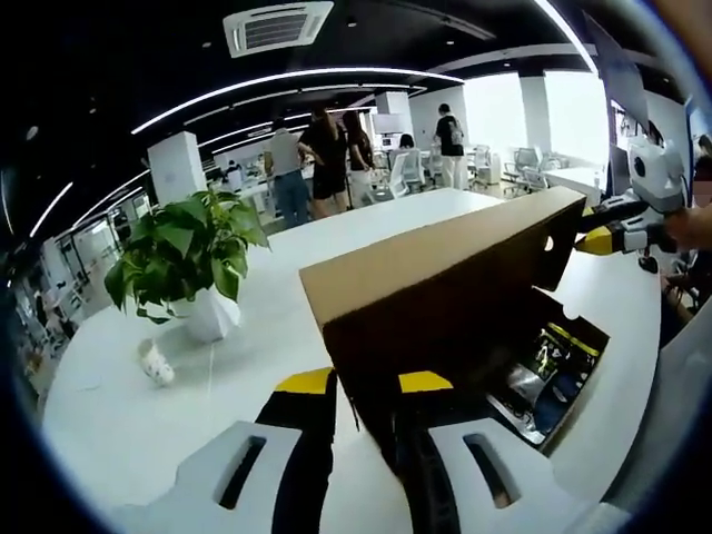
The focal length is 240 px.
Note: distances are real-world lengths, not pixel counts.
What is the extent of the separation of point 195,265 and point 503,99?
5912 millimetres

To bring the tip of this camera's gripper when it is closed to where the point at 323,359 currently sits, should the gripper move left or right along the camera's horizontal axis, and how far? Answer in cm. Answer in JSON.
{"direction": "left", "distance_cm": 6.5}

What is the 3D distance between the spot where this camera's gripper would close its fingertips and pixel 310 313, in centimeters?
36.1

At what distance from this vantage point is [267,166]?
2.396 meters

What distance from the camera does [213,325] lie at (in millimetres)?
400

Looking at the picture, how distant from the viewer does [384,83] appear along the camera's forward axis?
15.825 ft

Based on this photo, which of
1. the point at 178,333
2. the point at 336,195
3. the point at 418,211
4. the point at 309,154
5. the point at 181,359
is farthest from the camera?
the point at 336,195

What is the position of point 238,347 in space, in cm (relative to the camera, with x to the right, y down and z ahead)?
(-24.9, 16.3, 39.7)

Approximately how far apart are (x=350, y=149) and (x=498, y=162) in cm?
330.0

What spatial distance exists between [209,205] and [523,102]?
5.645 metres

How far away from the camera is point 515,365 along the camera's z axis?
0.206 metres

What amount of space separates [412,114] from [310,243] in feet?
23.466

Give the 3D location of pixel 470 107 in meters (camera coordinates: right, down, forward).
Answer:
(2.570, -3.850, 4.367)

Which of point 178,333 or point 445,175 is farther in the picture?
point 445,175

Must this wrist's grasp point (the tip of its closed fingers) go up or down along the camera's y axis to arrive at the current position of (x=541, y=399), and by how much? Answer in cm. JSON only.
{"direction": "down", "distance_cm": 8.6}

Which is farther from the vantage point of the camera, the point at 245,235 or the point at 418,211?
the point at 418,211

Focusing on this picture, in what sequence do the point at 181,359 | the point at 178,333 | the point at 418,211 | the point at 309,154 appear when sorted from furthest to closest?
the point at 309,154 > the point at 418,211 > the point at 178,333 > the point at 181,359

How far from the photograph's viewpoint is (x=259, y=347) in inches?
15.52

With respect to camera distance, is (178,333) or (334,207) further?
(334,207)

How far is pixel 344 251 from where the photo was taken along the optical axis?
69.4cm

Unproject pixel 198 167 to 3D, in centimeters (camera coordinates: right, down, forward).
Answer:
(-377.3, -222.0, 402.0)

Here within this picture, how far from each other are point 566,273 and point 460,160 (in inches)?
139.69

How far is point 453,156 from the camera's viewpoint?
3191 mm

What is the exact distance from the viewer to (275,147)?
2.270 m

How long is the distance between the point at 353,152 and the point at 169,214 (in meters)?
2.749

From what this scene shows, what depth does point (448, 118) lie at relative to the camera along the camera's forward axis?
288.9 cm

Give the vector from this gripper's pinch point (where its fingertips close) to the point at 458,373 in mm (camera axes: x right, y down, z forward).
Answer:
(104, 66, 95)
